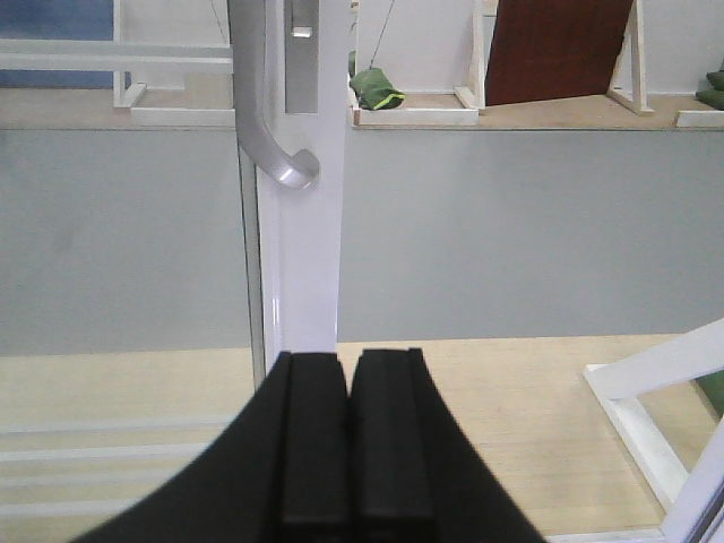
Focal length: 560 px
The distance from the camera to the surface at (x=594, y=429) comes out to 1.18 m.
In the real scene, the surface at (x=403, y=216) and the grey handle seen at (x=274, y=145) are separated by 1.59 m, point to point.
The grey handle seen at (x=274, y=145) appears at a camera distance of 0.42 m.
